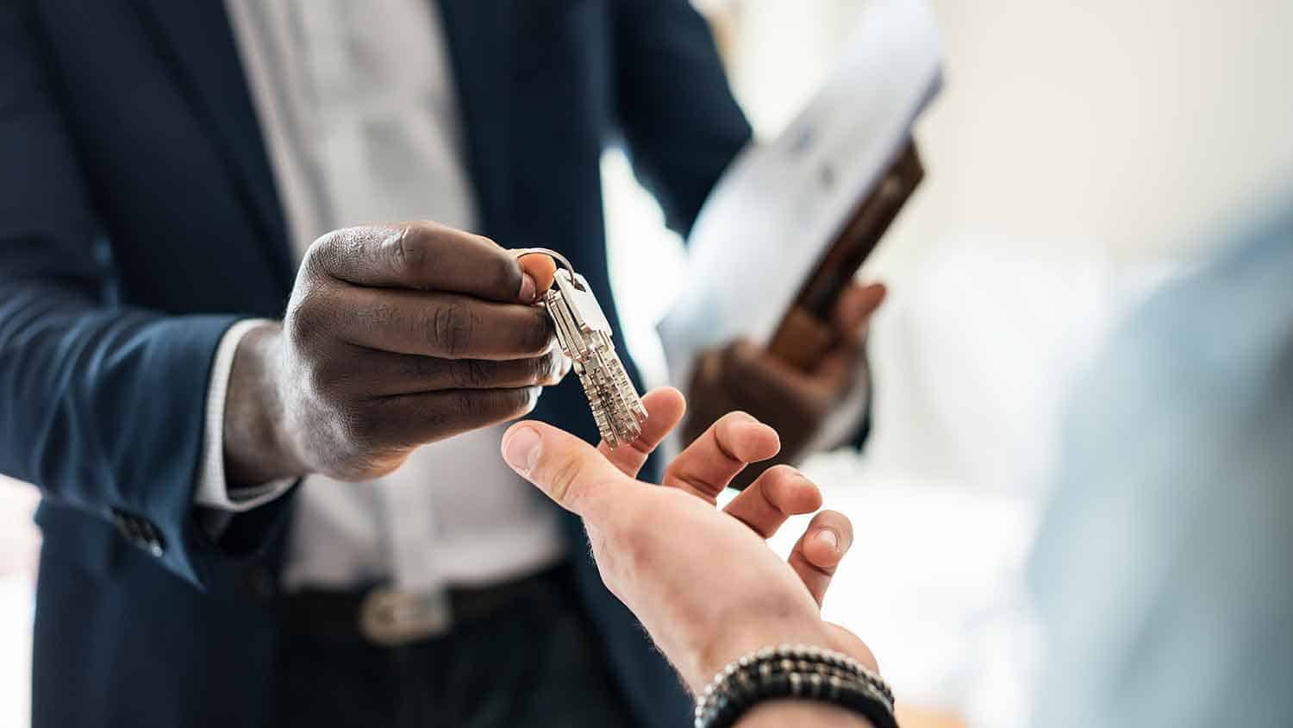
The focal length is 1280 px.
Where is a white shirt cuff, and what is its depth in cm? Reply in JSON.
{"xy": [216, 437], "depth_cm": 49.9}
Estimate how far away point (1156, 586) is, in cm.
66.8
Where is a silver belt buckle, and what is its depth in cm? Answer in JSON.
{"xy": [403, 616], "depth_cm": 66.5}
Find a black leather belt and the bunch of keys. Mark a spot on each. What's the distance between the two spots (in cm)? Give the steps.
Black leather belt: at (413, 609), depth ≈ 66.8 cm
Bunch of keys: at (594, 354), depth ≈ 42.6 cm
Offset in the image plane ≈ 16.7 cm
Depth offset = 66.8 - 42.6 = 24.2 cm
Total distance = √(offset in the image plane² + depth offset²) = √(16.7² + 24.2²) = 29.4 cm
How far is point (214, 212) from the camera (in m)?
0.604
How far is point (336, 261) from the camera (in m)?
0.425
